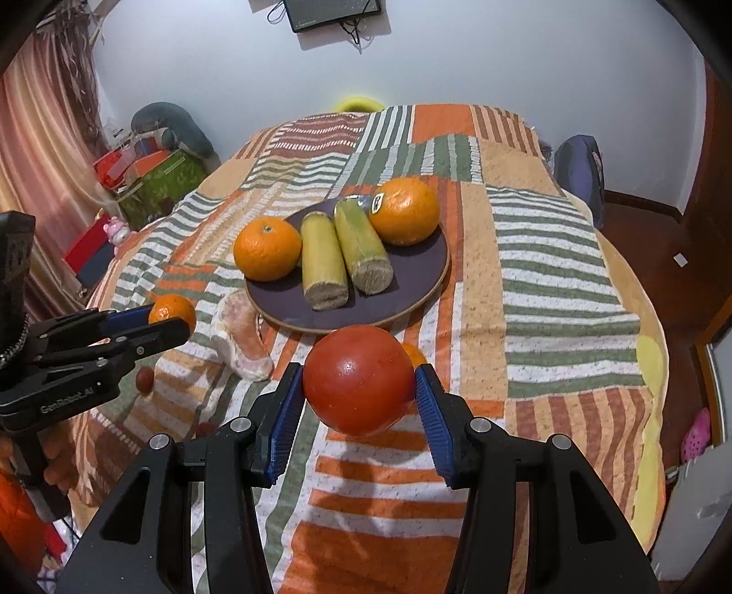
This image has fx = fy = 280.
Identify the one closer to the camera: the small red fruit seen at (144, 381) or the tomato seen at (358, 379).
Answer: the tomato
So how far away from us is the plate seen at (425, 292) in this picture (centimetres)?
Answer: 21.0 cm
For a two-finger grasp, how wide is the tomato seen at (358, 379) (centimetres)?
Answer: 4.5 cm
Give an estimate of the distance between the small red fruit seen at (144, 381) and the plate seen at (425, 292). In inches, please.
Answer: 10.4 in
